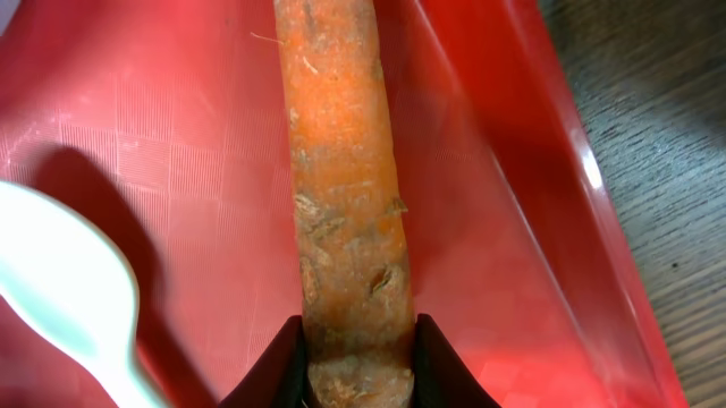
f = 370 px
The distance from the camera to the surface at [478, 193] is 9.3 centimetres.
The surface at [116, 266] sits 8.6 centimetres from the camera.
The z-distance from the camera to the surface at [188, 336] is 10.6 centimetres.
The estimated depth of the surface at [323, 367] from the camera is 7.4 centimetres.
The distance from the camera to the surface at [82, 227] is 8.1 centimetres.
